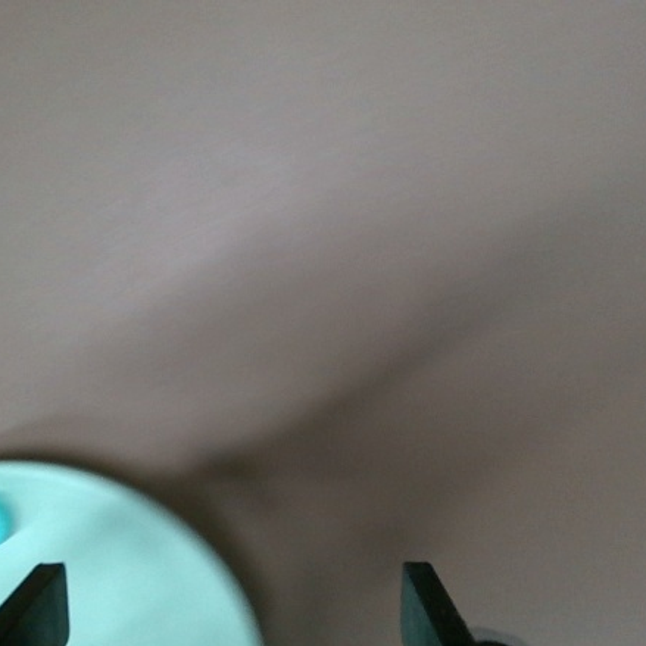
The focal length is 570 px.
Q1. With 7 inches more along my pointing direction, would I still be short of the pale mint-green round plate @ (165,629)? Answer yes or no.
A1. no

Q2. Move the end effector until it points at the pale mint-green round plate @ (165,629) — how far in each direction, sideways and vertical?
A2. 1.4 inches to the left, 2.5 inches down

